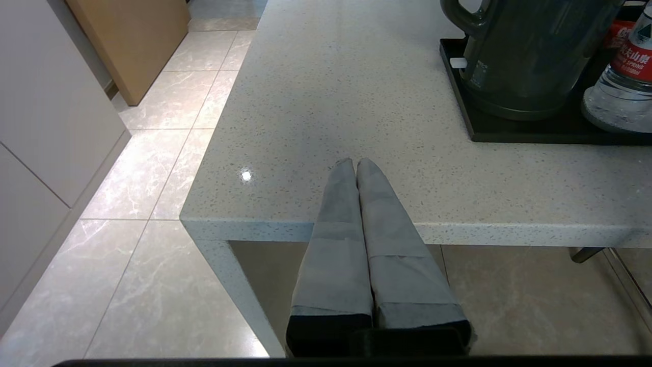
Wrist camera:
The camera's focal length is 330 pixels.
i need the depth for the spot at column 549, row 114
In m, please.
I'd say 0.406 m.
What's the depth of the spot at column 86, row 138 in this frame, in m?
I'd estimate 1.467 m.
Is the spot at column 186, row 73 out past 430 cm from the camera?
no
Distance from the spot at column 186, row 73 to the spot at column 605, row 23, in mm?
Around 2313 mm, point to point.
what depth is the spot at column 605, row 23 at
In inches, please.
I'd say 13.1 in.
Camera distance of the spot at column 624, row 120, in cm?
It's roughly 37.7 cm from the lens.
